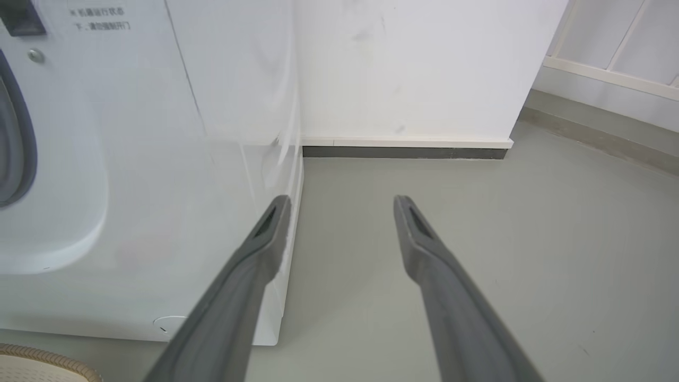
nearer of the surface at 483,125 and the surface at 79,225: The surface at 79,225
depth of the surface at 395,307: 49.1 cm
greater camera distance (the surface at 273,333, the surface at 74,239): The surface at 273,333
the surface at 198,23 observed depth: 15.8 cm
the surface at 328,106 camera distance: 79.1 cm
